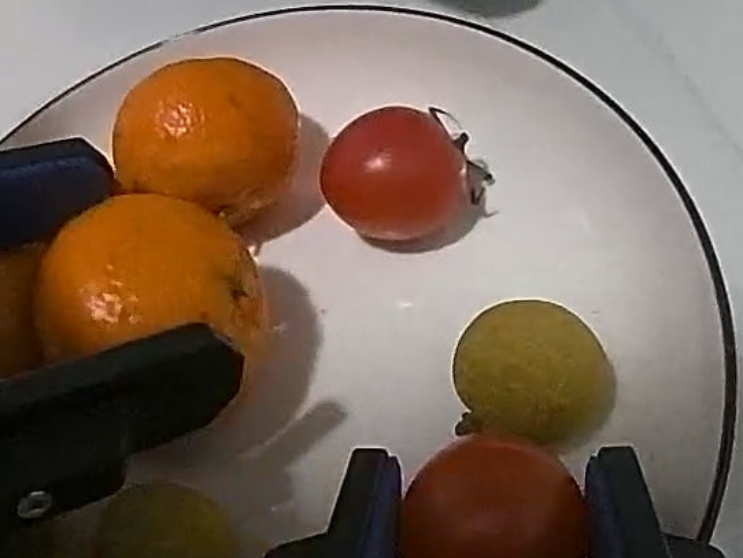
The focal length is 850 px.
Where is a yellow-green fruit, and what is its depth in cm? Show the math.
Pixel: (532, 376)
Opposite edges: (454, 351), (616, 391)
Size in the image = sqrt((616 - 454)^2 + (391 - 351)^2) = 167 px
True size: about 2.8 cm
Depth = focal length * true size / size in the image = 850 * 2.8 / 167 = 14.3 cm
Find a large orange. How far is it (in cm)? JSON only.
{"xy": [150, 279], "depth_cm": 12.8}
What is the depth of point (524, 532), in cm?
11.0
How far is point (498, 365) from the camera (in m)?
0.137
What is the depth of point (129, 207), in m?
0.137
